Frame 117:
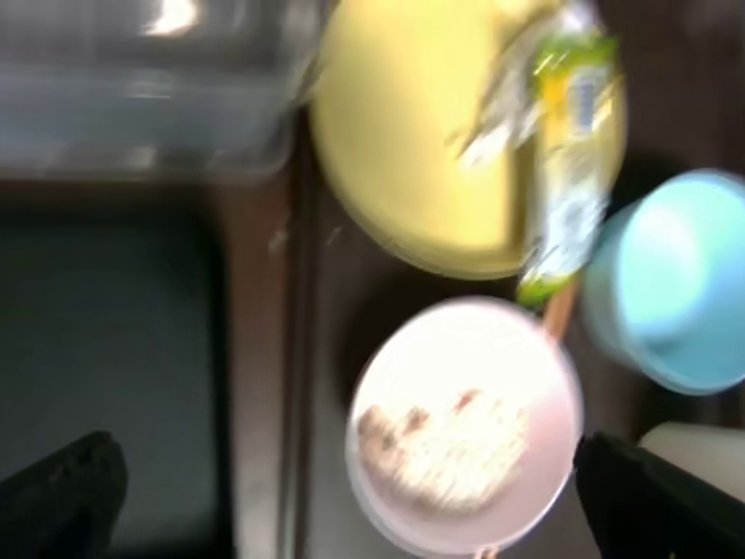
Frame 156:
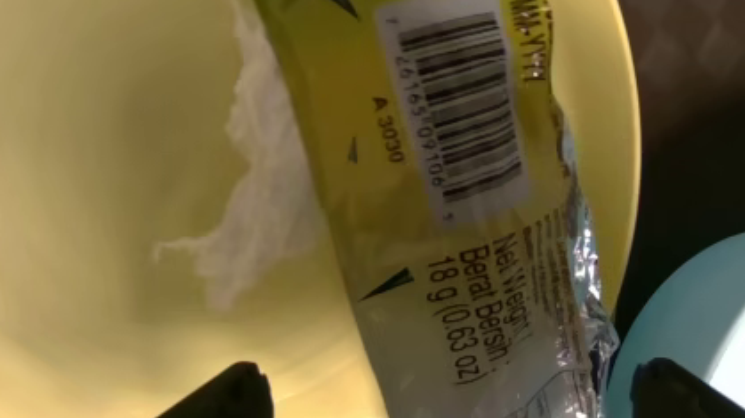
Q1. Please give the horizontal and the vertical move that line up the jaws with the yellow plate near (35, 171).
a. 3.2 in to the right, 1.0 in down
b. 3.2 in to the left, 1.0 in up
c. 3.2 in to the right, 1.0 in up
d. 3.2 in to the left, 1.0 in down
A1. b.

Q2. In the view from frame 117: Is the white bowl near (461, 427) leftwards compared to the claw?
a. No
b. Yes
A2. a.

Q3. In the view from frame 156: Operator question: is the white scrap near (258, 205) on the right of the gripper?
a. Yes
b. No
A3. b.

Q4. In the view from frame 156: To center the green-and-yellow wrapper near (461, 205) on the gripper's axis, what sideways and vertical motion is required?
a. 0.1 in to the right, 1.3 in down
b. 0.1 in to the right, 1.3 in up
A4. b.

